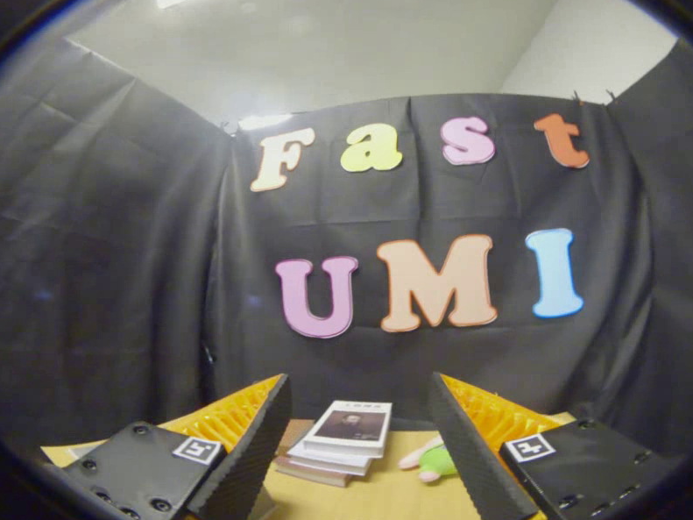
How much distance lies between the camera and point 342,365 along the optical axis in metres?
0.932

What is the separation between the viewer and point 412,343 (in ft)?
2.832

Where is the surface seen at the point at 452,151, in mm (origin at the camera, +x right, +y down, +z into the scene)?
(367, -446, 903)

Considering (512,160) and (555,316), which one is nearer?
(555,316)

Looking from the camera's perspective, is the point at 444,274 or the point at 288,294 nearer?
the point at 444,274

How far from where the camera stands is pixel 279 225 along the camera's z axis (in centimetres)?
111.9

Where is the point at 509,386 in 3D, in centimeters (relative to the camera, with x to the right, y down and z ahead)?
(49.4, 44.7, 70.0)

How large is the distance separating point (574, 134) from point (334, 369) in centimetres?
132.6

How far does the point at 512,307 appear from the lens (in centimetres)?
76.2

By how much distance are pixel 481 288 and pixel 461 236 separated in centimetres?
19.8

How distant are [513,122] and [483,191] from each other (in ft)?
1.214

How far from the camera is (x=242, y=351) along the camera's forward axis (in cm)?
103.6

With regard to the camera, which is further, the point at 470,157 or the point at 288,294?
the point at 288,294

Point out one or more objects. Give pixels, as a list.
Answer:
- counter [363,509]

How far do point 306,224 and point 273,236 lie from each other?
0.152 m

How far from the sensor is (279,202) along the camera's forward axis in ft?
3.745

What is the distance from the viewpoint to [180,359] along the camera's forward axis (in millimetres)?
901

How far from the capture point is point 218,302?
1077mm
